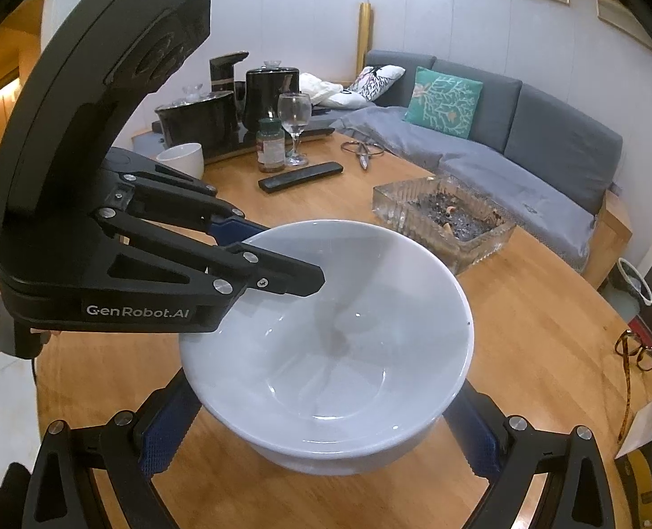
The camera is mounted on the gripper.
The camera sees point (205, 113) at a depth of 0.412 meters.
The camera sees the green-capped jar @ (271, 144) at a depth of 0.423 meters.
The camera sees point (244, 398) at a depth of 0.099 meters.
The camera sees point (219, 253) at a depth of 0.100 meters.
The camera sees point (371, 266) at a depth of 0.149 meters.
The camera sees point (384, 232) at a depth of 0.141 meters.
